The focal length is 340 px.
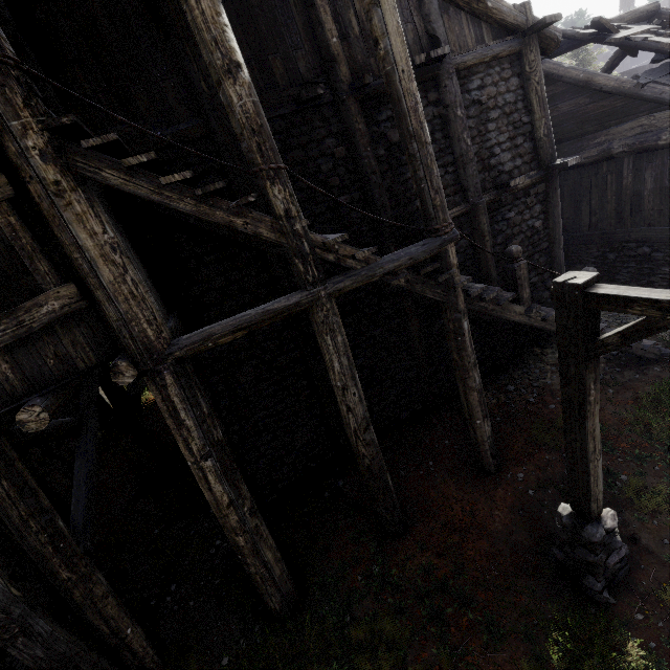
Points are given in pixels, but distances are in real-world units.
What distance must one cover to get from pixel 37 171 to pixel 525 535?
8.64 m

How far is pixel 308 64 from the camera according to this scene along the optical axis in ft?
20.2

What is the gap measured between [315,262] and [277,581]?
5.27m

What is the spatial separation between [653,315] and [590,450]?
2068 millimetres

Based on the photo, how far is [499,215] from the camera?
330 inches

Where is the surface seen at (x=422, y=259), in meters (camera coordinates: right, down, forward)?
(1.40, -1.21, 5.35)

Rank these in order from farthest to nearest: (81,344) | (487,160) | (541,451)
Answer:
(487,160) → (541,451) → (81,344)

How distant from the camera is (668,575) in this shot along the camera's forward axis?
4.88 m

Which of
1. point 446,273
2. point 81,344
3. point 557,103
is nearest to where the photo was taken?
point 81,344

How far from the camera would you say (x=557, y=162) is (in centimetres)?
823

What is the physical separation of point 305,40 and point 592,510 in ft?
28.9

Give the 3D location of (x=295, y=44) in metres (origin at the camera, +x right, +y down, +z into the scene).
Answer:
(-0.70, -5.21, 6.01)

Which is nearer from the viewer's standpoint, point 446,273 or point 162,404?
point 162,404

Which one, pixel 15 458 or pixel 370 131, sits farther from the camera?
pixel 370 131

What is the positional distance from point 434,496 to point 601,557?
2892 millimetres

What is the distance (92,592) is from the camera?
4781 millimetres

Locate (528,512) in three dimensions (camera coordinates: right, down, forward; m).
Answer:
(3.61, 3.32, 6.26)

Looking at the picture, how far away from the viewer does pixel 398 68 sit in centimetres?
457

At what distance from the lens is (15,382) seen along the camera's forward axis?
3953 mm

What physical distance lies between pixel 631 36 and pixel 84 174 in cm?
1327

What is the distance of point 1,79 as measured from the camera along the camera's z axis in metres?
3.24

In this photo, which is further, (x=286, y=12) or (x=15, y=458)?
(x=286, y=12)

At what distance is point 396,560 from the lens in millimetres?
6109
